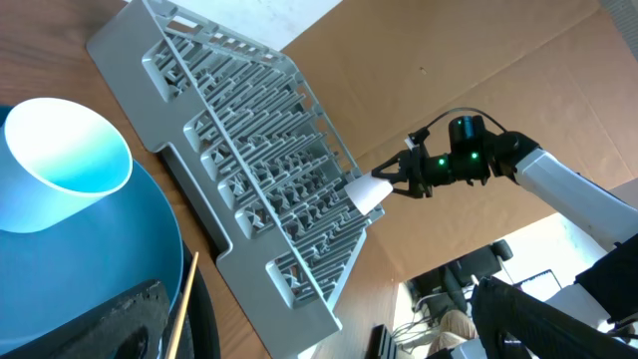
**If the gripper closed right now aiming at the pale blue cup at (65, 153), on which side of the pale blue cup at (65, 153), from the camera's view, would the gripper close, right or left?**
Right

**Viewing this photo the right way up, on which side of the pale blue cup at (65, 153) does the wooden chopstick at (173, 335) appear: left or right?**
Right

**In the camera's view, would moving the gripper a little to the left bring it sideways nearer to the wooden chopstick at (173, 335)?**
Yes

